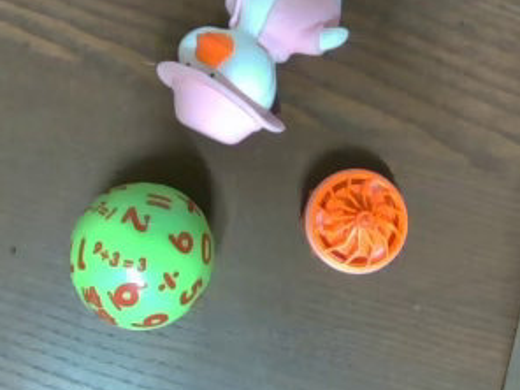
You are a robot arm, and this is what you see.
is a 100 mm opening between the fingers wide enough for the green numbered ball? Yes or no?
yes
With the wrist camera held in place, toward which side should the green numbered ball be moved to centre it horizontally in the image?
right
